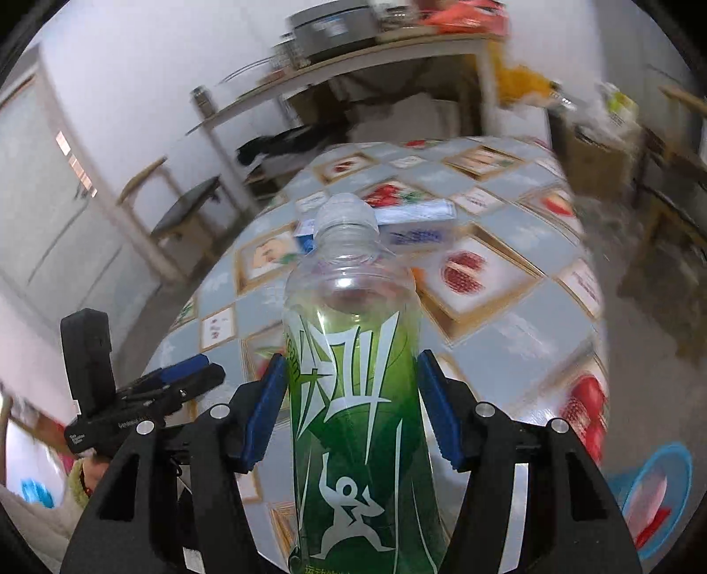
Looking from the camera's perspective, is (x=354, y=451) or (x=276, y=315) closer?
(x=354, y=451)

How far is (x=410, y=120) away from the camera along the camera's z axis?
3.469 feet

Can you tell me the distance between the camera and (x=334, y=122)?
1.109m

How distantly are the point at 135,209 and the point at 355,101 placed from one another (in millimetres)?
1462

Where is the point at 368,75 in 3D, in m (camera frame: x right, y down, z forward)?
(0.114, -1.321, 1.270)

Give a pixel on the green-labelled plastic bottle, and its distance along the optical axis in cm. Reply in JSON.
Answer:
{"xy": [354, 398], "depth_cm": 9.4}

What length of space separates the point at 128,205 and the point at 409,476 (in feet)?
5.455

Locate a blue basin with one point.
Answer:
[654, 489]

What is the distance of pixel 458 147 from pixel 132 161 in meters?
1.583

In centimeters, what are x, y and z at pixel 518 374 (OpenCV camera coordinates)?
(14.2, 6.9, 19.0)

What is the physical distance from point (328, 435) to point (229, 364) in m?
0.260

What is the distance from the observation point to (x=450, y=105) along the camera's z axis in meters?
0.969

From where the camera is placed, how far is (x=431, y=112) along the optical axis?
1026 mm

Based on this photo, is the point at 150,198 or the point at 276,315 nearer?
the point at 276,315

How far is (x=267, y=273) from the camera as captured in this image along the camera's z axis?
1.292ft

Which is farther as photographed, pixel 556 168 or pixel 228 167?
pixel 228 167

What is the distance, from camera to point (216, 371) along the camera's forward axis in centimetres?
18.9

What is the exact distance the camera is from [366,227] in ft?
0.487

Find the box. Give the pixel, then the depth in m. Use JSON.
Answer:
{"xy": [411, 224], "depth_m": 0.299}

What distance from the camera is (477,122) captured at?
44.74 inches
